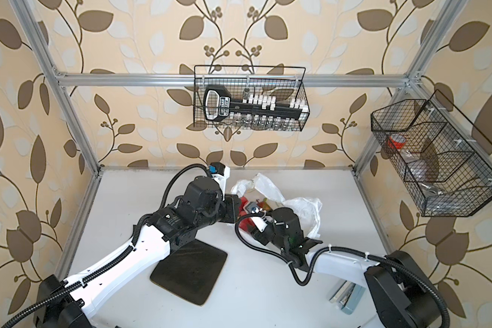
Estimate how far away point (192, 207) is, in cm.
55.9
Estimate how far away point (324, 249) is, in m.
0.618
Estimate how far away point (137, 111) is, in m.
1.049
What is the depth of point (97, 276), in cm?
44.7
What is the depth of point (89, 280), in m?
0.442
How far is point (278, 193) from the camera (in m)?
0.854
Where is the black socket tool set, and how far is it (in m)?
(219, 106), 0.863 m
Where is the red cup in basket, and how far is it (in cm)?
(396, 141), 89.3 cm
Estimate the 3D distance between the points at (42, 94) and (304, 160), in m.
1.042
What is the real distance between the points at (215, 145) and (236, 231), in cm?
55.0
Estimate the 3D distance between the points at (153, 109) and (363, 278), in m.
0.873
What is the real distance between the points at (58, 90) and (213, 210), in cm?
76.1
